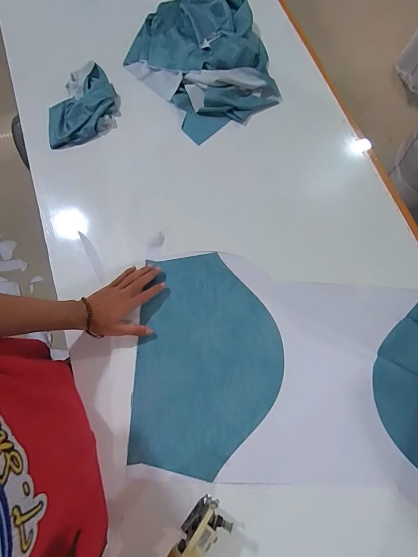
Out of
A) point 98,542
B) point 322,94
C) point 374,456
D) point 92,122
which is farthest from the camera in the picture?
point 322,94

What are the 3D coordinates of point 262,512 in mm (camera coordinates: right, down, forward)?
(92, 404, 540)

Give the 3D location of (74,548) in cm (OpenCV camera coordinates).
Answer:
(-16.1, 32.1, 37.3)

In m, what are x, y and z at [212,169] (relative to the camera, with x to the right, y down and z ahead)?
(0.010, -0.287, 0.824)

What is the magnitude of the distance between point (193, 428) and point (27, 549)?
0.311 metres

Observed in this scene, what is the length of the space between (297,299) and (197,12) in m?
0.752

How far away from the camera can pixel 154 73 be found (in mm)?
797

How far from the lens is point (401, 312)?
0.641 meters

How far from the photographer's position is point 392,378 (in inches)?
23.77

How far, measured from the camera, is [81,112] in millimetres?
745

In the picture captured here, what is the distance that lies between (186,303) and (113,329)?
5.95 inches

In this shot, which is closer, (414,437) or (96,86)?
(414,437)

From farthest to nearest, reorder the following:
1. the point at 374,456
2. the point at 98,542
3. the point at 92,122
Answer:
the point at 92,122 > the point at 374,456 > the point at 98,542

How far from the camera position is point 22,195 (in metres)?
1.870

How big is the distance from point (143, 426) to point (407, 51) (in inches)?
88.35

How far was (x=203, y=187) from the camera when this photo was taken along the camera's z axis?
0.858 m

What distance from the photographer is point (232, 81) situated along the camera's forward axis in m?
0.746

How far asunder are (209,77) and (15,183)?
160.1 cm

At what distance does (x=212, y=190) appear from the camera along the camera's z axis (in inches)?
33.71

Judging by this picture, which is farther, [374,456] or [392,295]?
[392,295]

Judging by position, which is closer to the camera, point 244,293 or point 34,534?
point 34,534

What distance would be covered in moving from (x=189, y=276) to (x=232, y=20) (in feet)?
2.183

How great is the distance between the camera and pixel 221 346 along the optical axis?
2.012ft
